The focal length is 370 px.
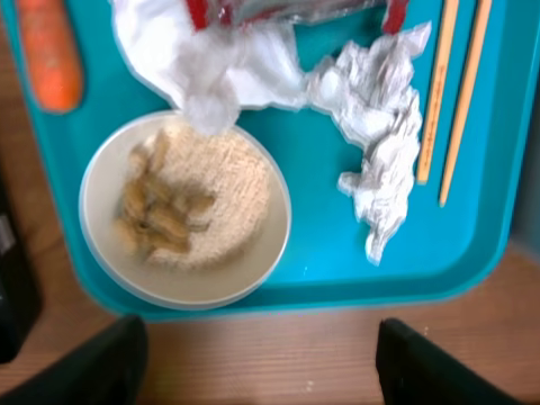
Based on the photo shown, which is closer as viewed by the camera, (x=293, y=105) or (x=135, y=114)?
(x=293, y=105)

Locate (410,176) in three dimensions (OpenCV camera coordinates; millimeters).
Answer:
(91, -17, 238)

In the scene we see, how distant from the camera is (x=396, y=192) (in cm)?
23.8

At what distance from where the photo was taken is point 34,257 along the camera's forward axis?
270 millimetres

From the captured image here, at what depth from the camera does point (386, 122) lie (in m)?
0.218

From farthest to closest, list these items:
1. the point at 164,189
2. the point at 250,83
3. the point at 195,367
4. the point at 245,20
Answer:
the point at 195,367 → the point at 164,189 → the point at 250,83 → the point at 245,20

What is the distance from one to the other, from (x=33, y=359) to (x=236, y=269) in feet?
0.697

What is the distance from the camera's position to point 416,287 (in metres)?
0.271

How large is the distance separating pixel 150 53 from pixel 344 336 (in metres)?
0.251

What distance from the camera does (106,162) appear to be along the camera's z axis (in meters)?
0.203

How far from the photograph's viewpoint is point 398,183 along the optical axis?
23.6cm

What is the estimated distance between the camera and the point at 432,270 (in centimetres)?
27.6

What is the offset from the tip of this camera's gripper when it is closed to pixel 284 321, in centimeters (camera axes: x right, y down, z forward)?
(1.4, 6.2, 19.9)

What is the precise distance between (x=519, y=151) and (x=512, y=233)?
2.52 inches

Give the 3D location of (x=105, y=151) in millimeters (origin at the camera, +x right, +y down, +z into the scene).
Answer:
(-89, -28, 194)

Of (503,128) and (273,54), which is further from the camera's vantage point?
(503,128)

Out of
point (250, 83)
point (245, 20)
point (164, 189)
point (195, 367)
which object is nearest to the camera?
point (245, 20)

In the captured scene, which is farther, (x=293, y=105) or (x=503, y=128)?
(x=503, y=128)

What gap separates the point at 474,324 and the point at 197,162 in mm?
255

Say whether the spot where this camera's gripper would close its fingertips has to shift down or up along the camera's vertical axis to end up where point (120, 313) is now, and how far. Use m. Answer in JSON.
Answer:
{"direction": "down", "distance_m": 0.050}

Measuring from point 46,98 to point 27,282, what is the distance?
141mm

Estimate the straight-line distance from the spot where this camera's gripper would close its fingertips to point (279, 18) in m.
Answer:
0.137

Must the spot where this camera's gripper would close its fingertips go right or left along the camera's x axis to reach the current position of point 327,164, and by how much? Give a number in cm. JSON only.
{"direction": "right", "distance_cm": 4.1}

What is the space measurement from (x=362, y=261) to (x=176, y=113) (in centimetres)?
17.0

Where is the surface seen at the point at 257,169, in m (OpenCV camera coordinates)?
(-0.008, -0.021, 0.228)

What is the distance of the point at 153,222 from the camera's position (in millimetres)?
228

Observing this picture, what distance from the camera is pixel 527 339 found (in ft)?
0.997
